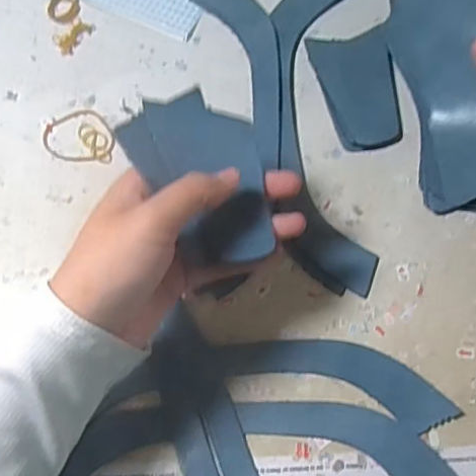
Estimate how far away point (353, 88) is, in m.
0.40
